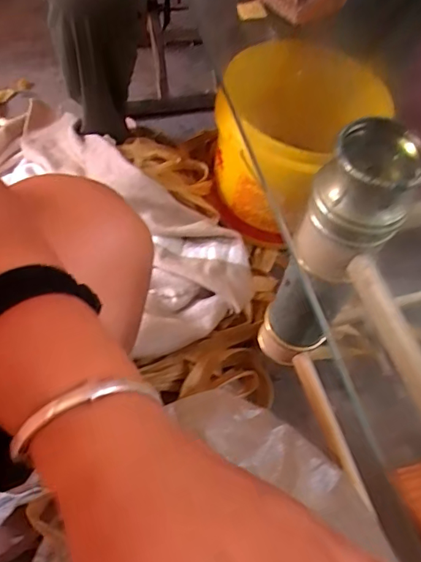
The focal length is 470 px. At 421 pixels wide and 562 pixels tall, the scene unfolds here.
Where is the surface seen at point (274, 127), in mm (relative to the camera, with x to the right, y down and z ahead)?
(110, -267, 808)

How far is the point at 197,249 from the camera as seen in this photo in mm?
679

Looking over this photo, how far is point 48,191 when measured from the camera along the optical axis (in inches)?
12.58

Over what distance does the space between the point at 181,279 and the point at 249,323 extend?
0.435ft

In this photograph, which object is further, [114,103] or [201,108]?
[201,108]

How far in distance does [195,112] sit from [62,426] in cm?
92.4

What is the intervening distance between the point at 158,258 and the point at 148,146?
0.220 metres

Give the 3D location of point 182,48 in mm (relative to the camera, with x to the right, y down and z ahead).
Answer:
(-69, -570, 1129)

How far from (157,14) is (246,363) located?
2.345ft

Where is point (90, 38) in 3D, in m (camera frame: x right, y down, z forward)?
(-0.147, -0.296, 0.558)

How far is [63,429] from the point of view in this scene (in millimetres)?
163

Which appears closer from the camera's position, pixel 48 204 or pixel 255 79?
pixel 48 204

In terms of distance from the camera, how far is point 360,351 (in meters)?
0.732

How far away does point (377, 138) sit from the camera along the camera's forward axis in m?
0.372

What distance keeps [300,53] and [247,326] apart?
423 mm

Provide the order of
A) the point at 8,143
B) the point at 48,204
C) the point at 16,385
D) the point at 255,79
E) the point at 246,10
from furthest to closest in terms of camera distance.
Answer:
the point at 8,143, the point at 255,79, the point at 246,10, the point at 48,204, the point at 16,385

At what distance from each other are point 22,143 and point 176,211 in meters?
0.329

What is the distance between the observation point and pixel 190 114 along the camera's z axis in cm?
98.1

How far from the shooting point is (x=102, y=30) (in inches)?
21.73

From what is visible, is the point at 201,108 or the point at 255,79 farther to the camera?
the point at 201,108

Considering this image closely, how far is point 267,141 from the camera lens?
25.22 inches

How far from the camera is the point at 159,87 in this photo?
101.5 cm

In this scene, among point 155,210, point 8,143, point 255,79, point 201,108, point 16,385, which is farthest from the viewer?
point 201,108
